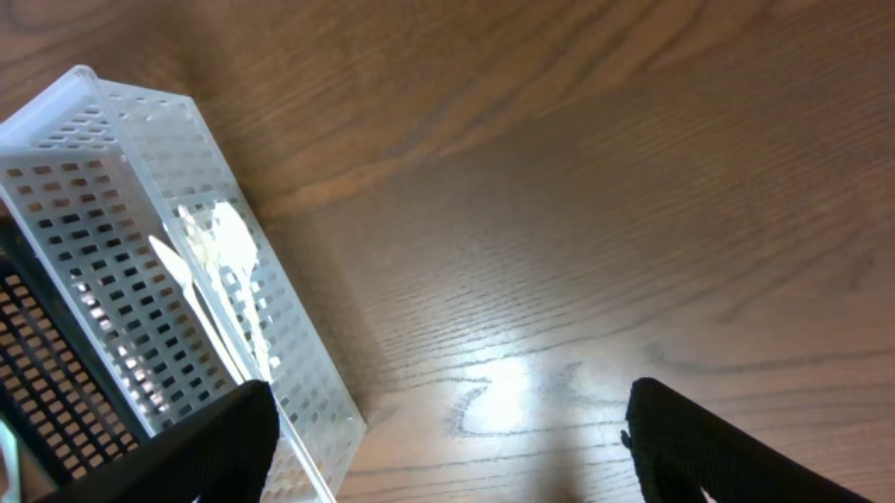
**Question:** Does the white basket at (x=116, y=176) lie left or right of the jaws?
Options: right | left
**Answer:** left

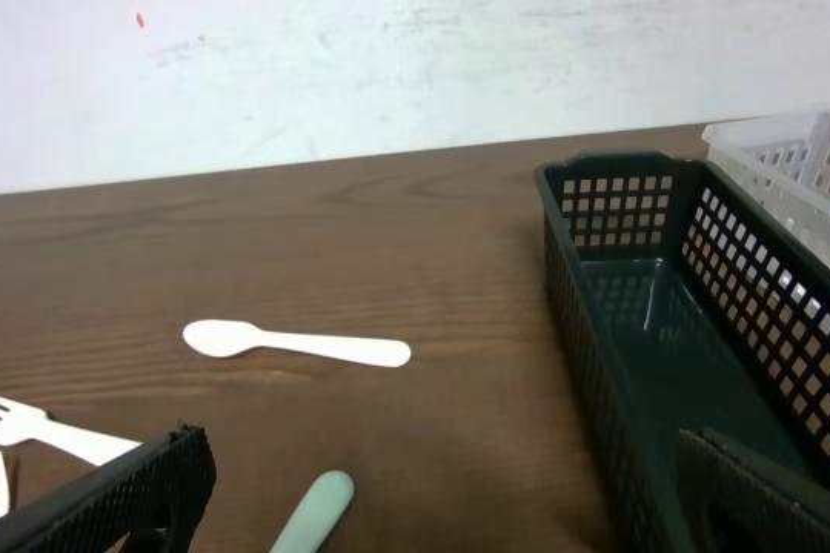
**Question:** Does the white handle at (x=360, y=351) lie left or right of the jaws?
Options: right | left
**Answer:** left

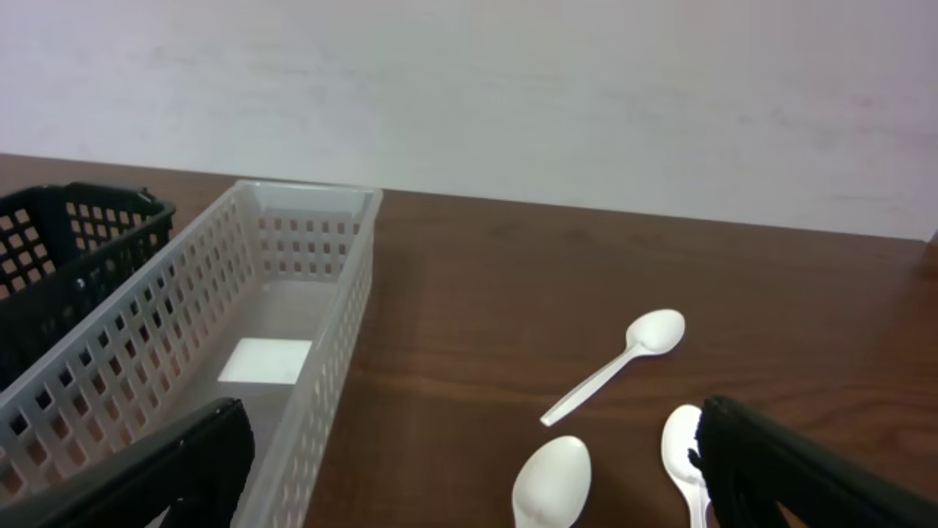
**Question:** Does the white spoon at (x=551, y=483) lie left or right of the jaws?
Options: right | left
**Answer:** right

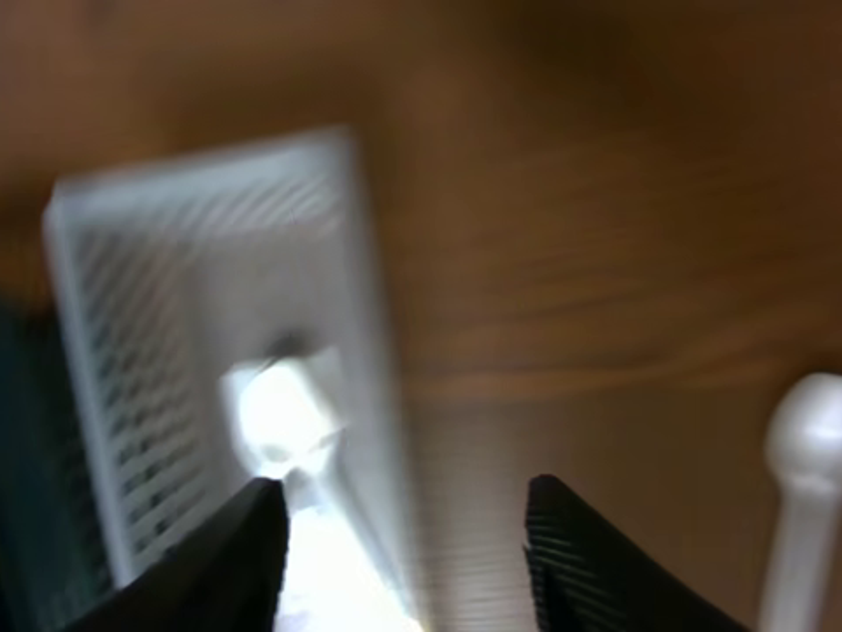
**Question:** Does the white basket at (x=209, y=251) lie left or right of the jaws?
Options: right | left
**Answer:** left

